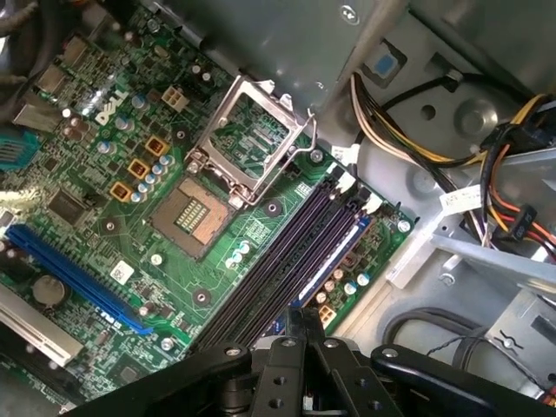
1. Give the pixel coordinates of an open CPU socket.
[248, 140]
